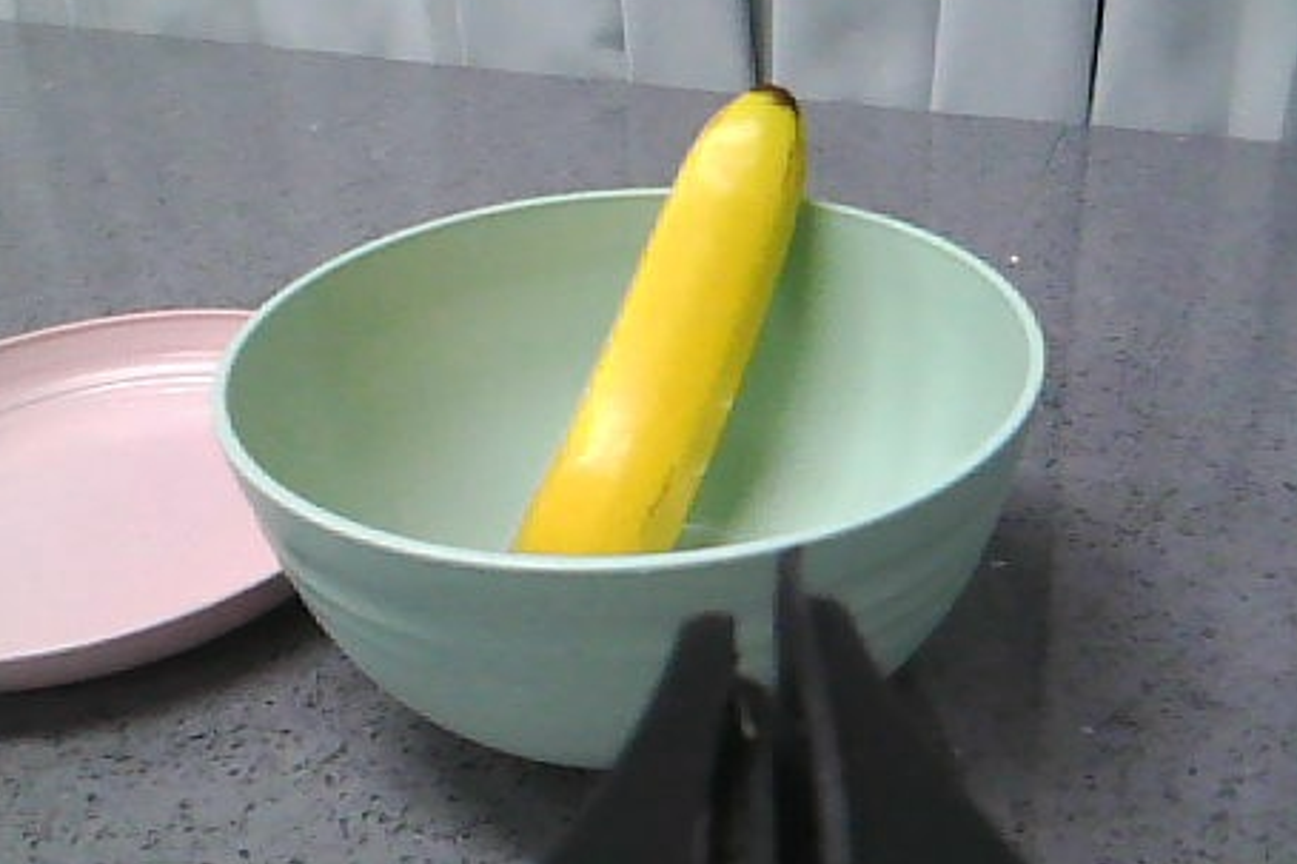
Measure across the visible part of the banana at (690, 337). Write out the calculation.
Real span ~ 3.9 cm
Endpoints: (623, 307), (748, 363)
Span in the image = sqrt((748 - 623)**2 + (363 - 307)**2) = 137 px
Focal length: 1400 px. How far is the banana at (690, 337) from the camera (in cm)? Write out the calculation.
Distance = focal length * real span / span in the image = 1400 * 3.9 / 137 = 39.9 cm
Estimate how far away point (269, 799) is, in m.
0.344
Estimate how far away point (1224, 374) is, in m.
0.533
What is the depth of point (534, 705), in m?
0.286
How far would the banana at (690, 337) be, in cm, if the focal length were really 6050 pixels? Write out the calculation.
Distance = focal length * real span / span in the image = 6050 * 3.9 / 137 = 172.2 cm
